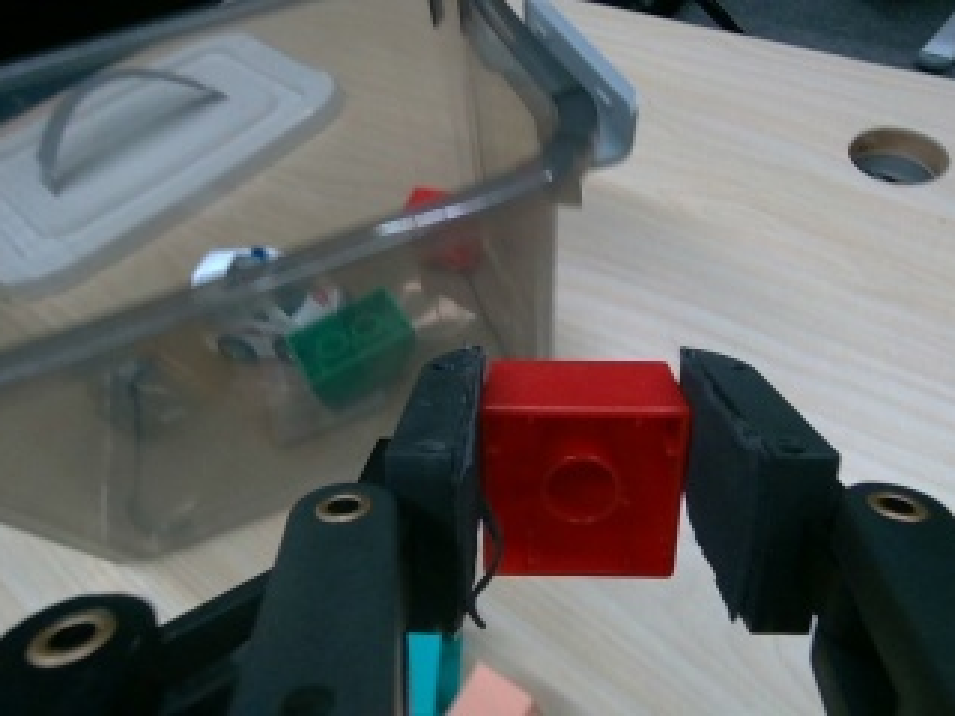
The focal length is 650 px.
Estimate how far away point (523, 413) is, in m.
0.092
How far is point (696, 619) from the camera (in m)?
0.218
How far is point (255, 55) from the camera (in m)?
0.263
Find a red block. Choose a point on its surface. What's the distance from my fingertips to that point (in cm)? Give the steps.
Where the fingertips would meet: pixel (578, 395), depth ≈ 11.2 cm
Red block: pixel (583, 463), depth ≈ 9.4 cm
Forward = object depth − fingertip depth = 9.4 − 11.2 = -1.8 cm
Right of the fingertips ≈ -0.1 cm
Down from the fingertips ≈ 0.9 cm
Distance = √(forward² + right² + down²) = √((-1.8)² + (-0.1)² + 0.9²) = 2.0 cm
